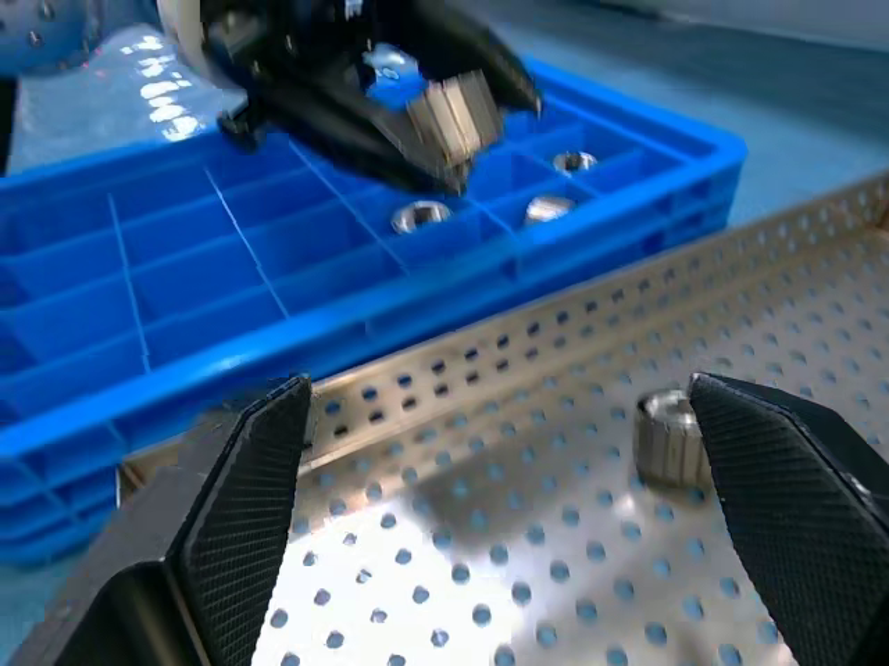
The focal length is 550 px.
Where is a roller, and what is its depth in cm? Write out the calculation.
Location: (667, 434)
Edge pixels: (657, 390), (676, 488)
Apparent span = sqrt((676 - 657)^2 + (488 - 390)^2) = 100 px
Physical span: about 3.7 cm
Depth = focal length * physical span / apparent span = 550 * 3.7 / 100 = 20.4 cm
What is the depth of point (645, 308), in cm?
25.9
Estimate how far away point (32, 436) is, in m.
0.162
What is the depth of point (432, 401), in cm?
22.8
